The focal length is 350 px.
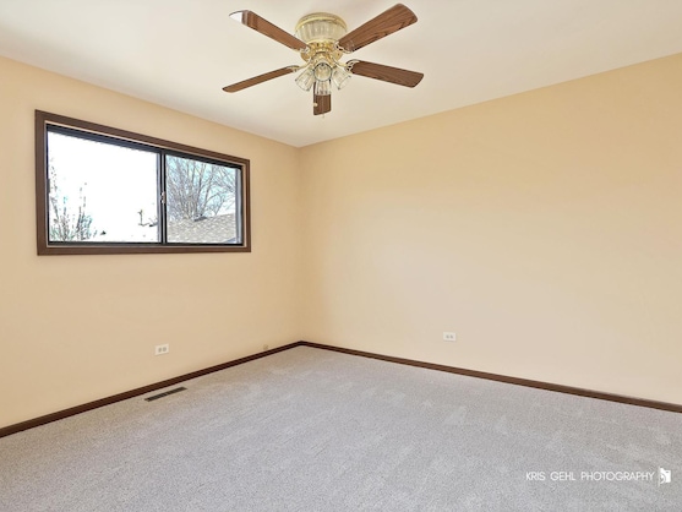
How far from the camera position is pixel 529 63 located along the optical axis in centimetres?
276

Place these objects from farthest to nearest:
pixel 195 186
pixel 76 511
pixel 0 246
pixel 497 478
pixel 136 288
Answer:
pixel 195 186, pixel 136 288, pixel 0 246, pixel 497 478, pixel 76 511

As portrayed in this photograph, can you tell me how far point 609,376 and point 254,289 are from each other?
3.50m

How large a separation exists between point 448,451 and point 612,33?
9.54ft

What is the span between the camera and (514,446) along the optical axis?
2.27 meters

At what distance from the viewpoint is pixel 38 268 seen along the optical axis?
8.28ft

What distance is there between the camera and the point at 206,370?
3.61m

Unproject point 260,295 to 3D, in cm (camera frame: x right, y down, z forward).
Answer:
(-100, 49, 430)

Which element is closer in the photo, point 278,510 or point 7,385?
point 278,510

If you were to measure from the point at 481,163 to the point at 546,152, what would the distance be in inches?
21.3

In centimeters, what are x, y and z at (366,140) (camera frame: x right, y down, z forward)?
(30, -138, 425)

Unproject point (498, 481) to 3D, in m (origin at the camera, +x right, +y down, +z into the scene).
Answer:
(0.83, 1.20, 1.92)

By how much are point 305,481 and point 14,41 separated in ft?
10.8

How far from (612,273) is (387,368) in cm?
218

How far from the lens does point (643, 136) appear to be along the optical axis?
9.25 ft

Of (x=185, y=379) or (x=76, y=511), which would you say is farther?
(x=185, y=379)

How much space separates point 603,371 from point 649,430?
1.88 ft

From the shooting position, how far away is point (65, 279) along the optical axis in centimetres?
266

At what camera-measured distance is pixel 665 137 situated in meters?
2.76

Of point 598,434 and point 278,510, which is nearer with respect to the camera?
point 278,510

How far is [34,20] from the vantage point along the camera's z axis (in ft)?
6.67

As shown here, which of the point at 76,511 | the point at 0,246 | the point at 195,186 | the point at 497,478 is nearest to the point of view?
the point at 76,511

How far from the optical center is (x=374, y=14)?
2.12m
